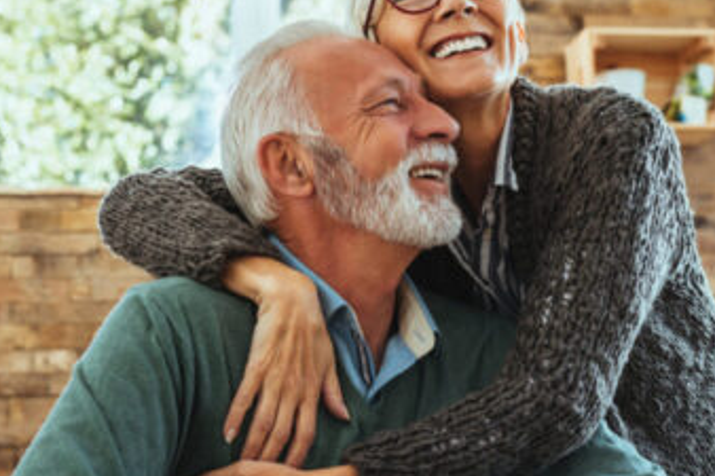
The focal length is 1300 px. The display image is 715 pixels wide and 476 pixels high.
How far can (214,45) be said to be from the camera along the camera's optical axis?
12.6 feet

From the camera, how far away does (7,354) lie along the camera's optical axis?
11.1 ft

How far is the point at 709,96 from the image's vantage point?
379 centimetres

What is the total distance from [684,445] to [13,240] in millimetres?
2380

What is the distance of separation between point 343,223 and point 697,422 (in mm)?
443

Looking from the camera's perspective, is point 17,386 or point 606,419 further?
point 17,386

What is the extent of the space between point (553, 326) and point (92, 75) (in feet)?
8.90

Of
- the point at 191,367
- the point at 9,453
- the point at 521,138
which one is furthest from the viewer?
the point at 9,453

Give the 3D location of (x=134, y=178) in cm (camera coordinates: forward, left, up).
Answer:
(155, 27, 7)

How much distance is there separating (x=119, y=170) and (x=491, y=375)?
2.44 meters

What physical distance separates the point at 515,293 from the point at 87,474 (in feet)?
1.91

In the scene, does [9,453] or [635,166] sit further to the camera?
[9,453]

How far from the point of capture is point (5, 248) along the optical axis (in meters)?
3.43

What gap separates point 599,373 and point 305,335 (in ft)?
0.91

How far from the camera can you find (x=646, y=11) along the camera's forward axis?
13.0 feet

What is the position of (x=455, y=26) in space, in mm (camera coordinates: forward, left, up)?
(1494, -110, 238)

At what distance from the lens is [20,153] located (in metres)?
3.62

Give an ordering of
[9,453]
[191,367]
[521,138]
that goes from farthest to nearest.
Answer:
[9,453] → [521,138] → [191,367]

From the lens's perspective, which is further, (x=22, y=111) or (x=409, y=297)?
(x=22, y=111)

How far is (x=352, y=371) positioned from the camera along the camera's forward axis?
1.33 metres

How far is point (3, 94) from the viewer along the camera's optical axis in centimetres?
366

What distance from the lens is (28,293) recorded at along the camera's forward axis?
342 cm

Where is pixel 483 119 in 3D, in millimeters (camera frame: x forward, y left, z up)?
(1511, -143, 135)
